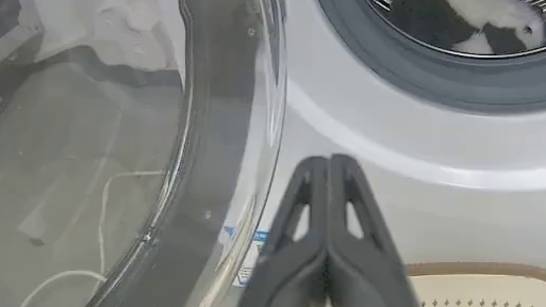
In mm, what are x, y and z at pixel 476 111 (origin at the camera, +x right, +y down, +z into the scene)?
(192, -39, 474)

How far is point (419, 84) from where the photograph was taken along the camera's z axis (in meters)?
0.475

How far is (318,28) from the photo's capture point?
0.466 metres

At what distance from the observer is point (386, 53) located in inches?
18.26

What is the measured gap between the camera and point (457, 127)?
48.9 cm

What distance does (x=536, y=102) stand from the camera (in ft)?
1.481

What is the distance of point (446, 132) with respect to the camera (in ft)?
1.628

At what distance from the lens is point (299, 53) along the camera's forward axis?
0.487 metres

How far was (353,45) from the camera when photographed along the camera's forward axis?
1.534ft

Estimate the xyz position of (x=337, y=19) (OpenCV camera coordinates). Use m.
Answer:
(0.057, -0.118, 0.457)

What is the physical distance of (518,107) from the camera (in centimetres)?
46.0
